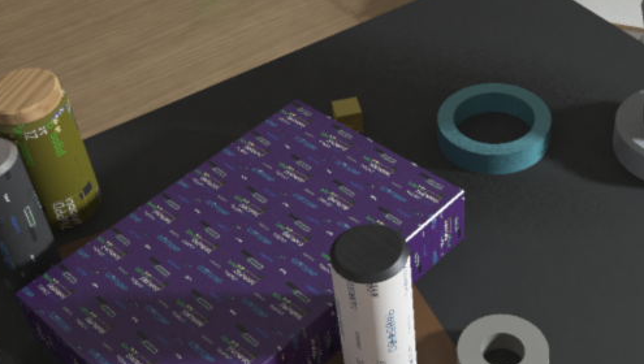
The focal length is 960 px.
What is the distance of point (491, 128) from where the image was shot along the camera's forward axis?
91.8 cm

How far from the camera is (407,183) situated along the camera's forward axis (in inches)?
31.14

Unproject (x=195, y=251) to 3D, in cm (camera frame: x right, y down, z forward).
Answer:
(-9.9, 5.5, 76.0)

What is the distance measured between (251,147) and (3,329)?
0.254m

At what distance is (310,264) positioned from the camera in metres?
0.737

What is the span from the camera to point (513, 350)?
726 millimetres

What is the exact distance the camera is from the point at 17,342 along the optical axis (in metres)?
0.785

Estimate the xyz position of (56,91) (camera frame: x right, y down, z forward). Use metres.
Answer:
(-0.220, -0.075, 0.797)

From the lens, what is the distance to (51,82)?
803 millimetres

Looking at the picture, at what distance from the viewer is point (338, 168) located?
813 millimetres

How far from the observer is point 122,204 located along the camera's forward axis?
2.926 feet

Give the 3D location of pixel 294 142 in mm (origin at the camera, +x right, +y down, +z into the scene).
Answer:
(-24, -35, 844)

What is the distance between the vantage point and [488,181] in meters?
0.865
